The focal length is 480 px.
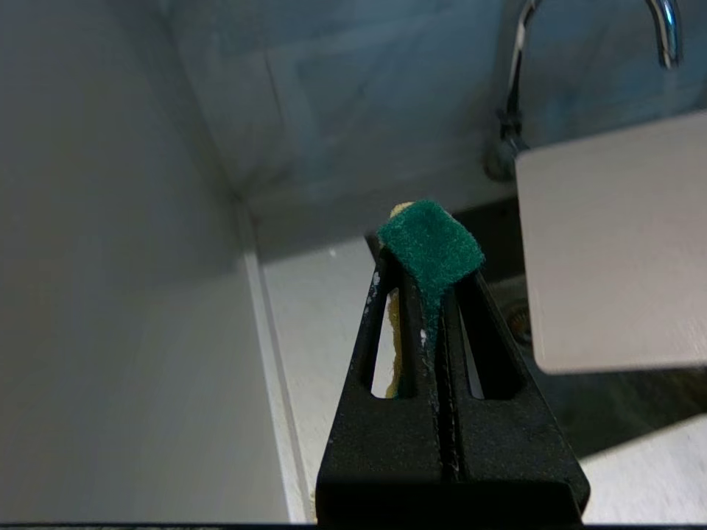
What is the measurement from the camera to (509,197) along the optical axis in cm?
75.6

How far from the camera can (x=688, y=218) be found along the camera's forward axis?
411mm

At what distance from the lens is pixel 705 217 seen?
40.6 centimetres

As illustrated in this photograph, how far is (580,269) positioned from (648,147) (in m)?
0.139

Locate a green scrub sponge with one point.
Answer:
[431,240]

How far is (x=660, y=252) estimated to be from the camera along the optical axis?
0.412 m

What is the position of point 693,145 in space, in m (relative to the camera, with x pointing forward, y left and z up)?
(0.429, -0.318, 0.112)

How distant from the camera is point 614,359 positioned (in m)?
0.402

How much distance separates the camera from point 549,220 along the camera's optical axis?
0.469m

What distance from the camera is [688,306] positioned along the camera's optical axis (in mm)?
390

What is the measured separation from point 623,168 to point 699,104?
577 millimetres

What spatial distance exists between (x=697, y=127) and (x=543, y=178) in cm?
14.6

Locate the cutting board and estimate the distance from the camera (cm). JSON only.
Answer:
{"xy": [683, 242], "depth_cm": 40.7}

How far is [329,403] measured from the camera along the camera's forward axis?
55.3 cm

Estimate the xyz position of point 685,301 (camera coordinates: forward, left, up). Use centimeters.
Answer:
(39.2, -28.4, -3.1)

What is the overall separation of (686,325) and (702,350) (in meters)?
0.023
